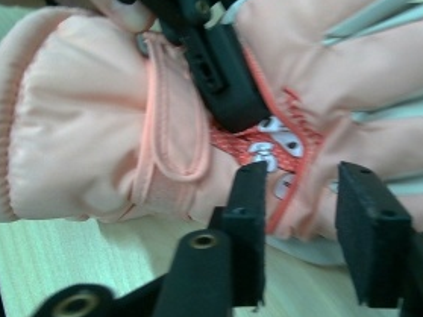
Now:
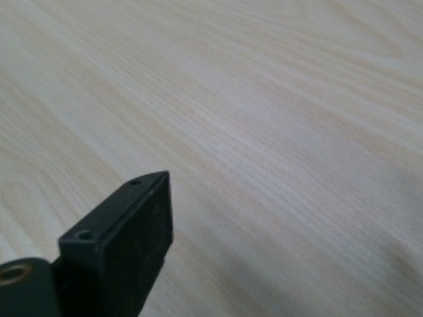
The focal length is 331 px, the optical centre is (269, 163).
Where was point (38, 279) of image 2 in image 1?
on the gripper
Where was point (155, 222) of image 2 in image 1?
on the gripper
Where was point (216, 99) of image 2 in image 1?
hidden
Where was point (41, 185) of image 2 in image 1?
hidden
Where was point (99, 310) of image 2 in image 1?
on the gripper
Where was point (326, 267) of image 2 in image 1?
out of view
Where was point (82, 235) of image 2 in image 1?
on the gripper
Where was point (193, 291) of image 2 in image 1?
out of view
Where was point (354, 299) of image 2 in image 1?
out of view
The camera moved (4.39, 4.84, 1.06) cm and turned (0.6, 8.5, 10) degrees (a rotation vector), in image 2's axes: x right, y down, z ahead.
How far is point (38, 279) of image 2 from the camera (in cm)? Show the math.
Match in image 1: it moves with the camera, so can't triangulate
Estimated depth ≈ 5.5 cm
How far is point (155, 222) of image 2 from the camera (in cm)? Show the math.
Match in image 1: it moves with the camera, so can't triangulate
Estimated depth ≈ 8.1 cm
